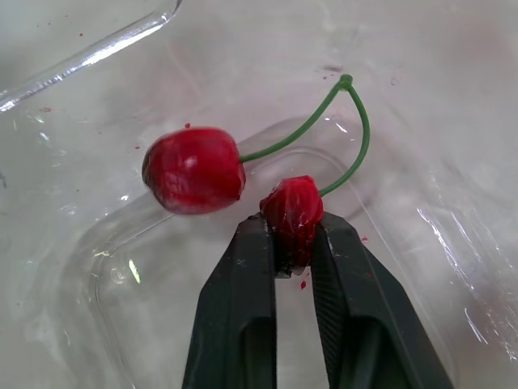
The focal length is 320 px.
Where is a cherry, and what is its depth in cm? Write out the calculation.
Pixel: (193, 172)
Endpoints: (147, 185), (239, 158)
Span in pixels = sqrt((239 - 147)^2 + (185 - 158)^2) = 96 px
Actual span: about 2.9 cm
Distance = focal length * actual span / span in pixels = 320 * 2.9 / 96 = 9.7 cm
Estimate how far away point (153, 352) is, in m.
0.109
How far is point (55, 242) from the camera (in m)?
0.116
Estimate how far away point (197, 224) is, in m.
0.111
